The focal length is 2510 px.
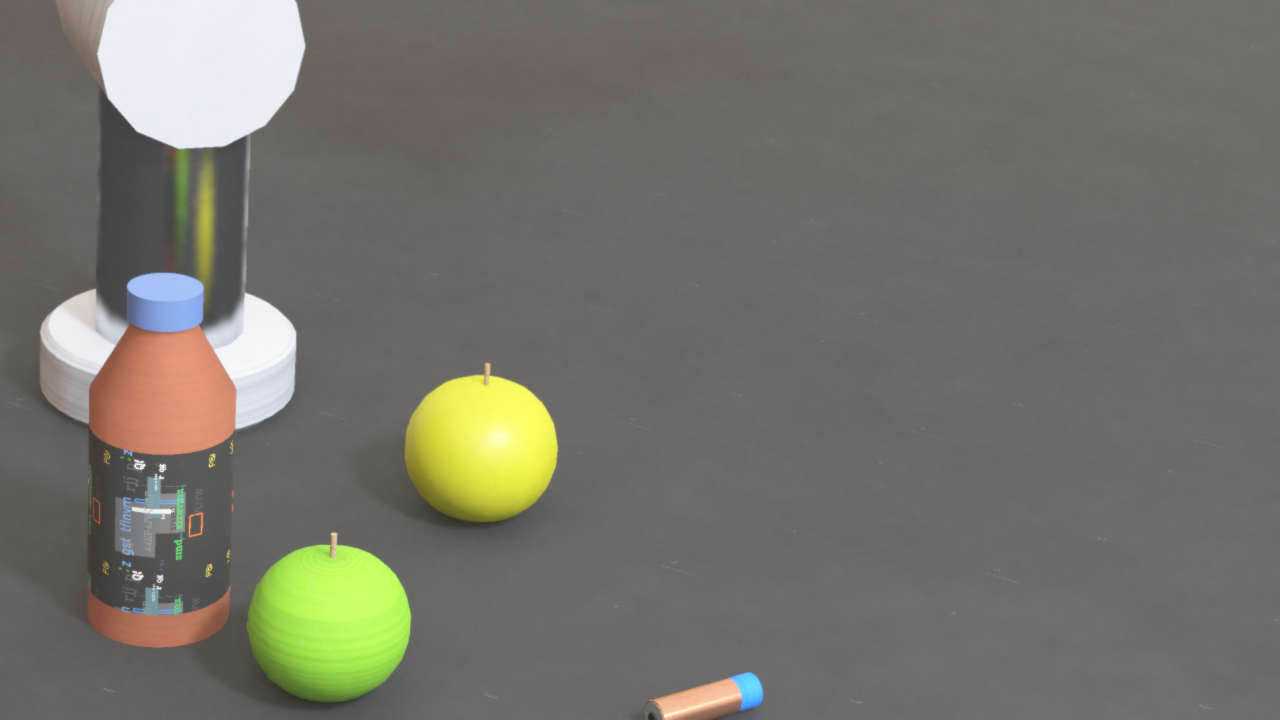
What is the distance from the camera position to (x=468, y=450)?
3.693 ft

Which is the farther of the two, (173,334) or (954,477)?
(954,477)

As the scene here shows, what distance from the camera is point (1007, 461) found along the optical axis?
1.280 metres

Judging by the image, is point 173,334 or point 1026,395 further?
point 1026,395

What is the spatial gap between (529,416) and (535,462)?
2.1cm

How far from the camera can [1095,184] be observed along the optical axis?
1700mm

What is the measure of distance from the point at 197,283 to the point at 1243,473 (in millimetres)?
572

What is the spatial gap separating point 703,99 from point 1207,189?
35.7 cm

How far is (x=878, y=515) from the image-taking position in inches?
47.61

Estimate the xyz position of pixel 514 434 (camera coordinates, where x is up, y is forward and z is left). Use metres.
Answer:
(-0.034, 1.131, 0.056)

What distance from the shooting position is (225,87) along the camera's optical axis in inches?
45.49

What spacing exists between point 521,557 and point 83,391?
0.236 meters

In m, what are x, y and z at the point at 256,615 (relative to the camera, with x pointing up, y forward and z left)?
(-0.101, 0.990, 0.151)

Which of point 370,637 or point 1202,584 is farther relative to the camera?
point 1202,584

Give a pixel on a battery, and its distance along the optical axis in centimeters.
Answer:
(708, 700), 101.4 centimeters

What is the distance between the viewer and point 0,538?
3.629 ft

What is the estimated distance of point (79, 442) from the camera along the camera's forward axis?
1200mm

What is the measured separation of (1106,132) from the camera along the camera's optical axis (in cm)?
181.1
